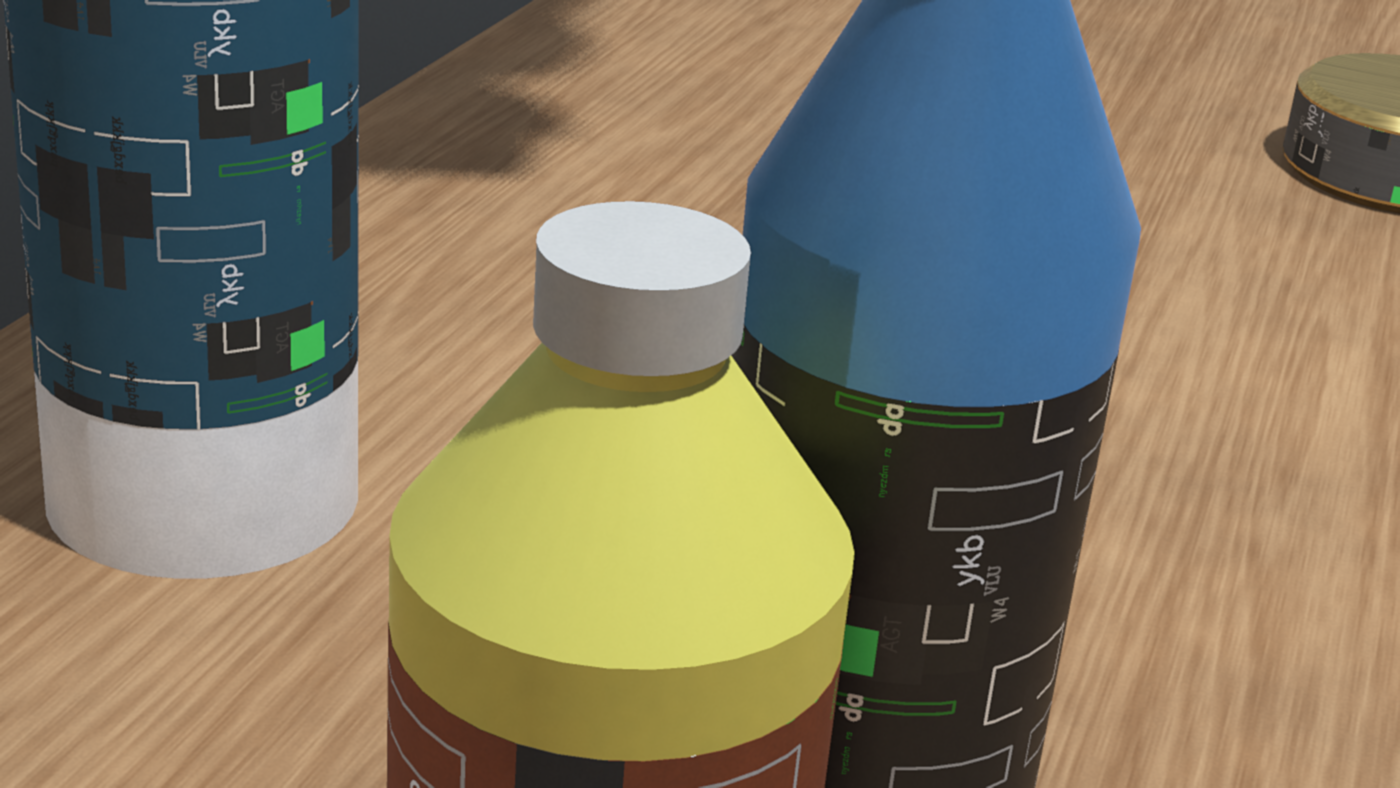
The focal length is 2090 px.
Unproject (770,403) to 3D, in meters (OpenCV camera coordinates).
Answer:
(0.012, 0.002, 0.343)

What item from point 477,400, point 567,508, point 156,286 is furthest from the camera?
point 477,400

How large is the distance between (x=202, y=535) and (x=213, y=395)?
3.7cm

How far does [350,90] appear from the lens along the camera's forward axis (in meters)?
0.465

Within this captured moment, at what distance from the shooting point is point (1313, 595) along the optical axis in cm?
52.0

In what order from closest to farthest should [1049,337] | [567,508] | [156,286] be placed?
[567,508] → [1049,337] → [156,286]

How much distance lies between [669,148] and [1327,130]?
0.780 feet

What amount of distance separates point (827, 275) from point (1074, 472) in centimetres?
5.7

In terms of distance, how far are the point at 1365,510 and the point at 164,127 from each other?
0.327m

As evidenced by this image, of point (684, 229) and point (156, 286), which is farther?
point (156, 286)

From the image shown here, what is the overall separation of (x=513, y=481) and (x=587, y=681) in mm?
30

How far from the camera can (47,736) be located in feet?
1.422

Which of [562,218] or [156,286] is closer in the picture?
[562,218]

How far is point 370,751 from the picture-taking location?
0.437m

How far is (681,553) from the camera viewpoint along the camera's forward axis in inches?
11.31

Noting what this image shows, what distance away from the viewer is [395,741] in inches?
12.48

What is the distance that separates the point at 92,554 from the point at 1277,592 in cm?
28.8

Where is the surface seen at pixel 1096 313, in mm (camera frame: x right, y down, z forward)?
(63, -13, 331)

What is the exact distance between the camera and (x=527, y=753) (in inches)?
11.54

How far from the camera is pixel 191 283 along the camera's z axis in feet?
1.486

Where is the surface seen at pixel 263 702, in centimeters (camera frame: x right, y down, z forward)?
(-9.4, 6.6, 44.9)

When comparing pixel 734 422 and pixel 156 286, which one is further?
pixel 156 286

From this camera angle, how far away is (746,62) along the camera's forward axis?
33.22 inches
